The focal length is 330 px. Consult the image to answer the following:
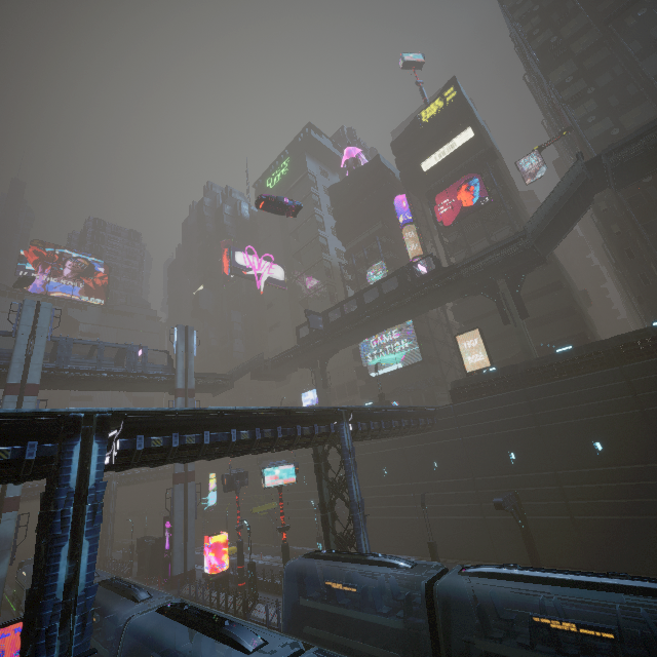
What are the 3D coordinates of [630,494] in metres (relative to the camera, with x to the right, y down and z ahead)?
(18.85, 10.34, 20.48)

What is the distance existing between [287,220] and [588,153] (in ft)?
193

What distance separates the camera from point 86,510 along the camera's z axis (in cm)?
1088

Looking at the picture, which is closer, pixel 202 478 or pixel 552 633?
pixel 552 633

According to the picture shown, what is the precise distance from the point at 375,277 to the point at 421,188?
651 inches

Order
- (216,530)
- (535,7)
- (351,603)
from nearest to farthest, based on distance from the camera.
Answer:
(351,603) < (535,7) < (216,530)

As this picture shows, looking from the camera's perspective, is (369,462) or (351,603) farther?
(369,462)

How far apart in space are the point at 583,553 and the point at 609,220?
1273 inches

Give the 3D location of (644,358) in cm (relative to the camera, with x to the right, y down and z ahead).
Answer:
(2051, 197, 2134)

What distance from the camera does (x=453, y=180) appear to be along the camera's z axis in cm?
4422

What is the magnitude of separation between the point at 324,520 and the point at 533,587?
1349 centimetres

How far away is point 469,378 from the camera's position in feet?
96.4

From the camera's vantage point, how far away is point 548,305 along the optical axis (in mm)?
34500

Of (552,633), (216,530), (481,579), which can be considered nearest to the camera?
(552,633)

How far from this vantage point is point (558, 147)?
210 ft

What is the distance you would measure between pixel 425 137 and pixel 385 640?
56.0 metres

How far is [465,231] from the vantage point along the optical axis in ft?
143

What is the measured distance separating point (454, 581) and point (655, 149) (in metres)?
31.5

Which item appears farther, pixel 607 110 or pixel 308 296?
pixel 308 296

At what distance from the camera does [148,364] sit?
37.5 meters

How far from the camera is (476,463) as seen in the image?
27.2 metres

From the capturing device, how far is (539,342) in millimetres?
34844

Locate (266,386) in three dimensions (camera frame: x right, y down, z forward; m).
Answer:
(-15.01, 14.01, 79.38)
